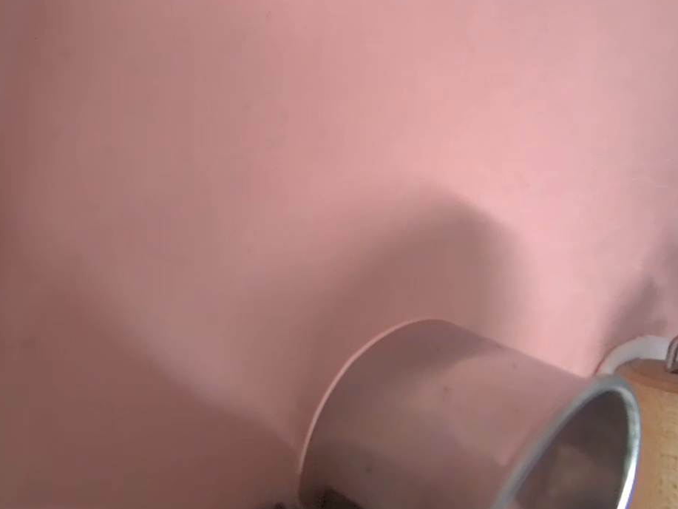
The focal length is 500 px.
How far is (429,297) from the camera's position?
0.108 metres

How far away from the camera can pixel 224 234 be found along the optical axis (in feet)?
0.239

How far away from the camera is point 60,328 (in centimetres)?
6.1

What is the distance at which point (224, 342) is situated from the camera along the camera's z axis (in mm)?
78

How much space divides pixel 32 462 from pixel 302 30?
67 millimetres

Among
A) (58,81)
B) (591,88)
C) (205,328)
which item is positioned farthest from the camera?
(591,88)

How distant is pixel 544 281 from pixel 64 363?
0.119 m

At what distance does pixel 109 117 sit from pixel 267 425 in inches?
2.19

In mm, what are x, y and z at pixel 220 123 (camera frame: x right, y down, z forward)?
(-17, -17, 68)

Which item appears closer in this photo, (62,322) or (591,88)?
(62,322)

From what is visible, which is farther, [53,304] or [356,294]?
[356,294]

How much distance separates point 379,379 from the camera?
93mm

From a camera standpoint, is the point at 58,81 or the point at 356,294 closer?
the point at 58,81

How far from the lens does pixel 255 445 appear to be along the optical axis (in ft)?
0.288

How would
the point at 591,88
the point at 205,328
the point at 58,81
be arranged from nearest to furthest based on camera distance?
the point at 58,81 < the point at 205,328 < the point at 591,88

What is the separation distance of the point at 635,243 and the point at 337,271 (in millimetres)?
130

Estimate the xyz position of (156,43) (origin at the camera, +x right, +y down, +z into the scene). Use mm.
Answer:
(-23, -24, 59)

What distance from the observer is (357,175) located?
8.6cm

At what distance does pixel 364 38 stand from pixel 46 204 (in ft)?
0.170

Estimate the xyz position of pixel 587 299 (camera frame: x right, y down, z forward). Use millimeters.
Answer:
(75, 13, 163)

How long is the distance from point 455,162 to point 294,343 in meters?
0.046

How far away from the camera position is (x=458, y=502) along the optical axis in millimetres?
75

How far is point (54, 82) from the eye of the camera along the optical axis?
5.3 cm
